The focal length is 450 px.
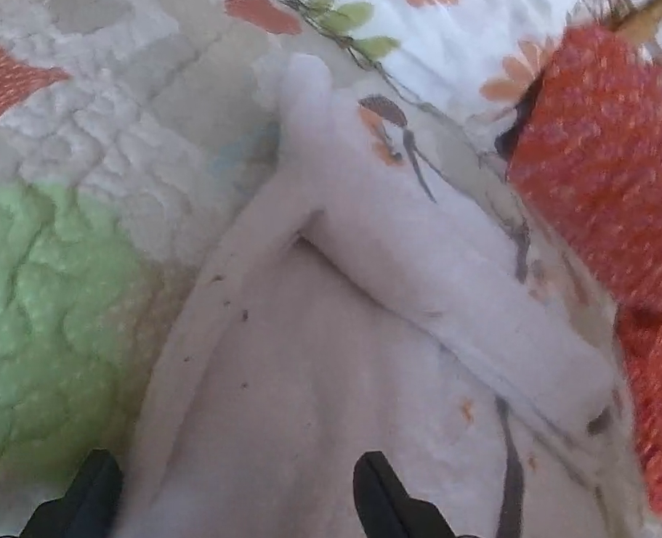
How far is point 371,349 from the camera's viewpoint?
20.6 centimetres

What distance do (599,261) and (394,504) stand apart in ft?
2.70

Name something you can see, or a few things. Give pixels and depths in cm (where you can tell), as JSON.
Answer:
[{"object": "red patterned cloth", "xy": [641, 180]}, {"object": "small white garment", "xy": [302, 406], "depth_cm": 15.9}]

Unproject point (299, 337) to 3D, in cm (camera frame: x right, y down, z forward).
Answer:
(-1.3, 2.7, 17.8)

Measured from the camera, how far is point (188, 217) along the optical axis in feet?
0.57

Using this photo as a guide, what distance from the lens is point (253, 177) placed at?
228 millimetres

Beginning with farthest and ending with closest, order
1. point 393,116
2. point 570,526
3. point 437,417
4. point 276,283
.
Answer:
1. point 393,116
2. point 570,526
3. point 437,417
4. point 276,283

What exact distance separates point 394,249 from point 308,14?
32.8 cm

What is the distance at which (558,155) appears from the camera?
2.072 feet

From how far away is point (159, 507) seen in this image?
0.351 feet

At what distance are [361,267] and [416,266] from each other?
3.9cm

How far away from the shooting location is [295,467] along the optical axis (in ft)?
0.47

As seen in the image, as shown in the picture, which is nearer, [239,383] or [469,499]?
[239,383]

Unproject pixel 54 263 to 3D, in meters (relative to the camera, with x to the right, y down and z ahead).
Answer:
(-0.085, -0.004, 0.121)

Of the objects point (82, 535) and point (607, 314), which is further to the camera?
point (607, 314)

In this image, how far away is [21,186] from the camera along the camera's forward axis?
0.12m

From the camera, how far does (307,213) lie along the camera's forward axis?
20.6 cm

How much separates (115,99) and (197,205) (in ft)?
0.23
